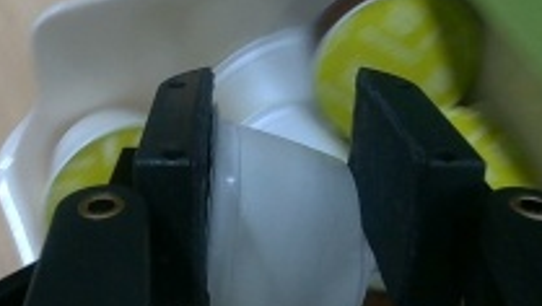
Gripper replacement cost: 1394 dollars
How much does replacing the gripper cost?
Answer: 1394 dollars
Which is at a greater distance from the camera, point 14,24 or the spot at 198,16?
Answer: Point 14,24
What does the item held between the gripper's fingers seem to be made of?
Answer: Pale translucent plastic
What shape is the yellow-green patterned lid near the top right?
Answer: It looks round, like a flat disc.
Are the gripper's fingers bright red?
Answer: No, they are black.
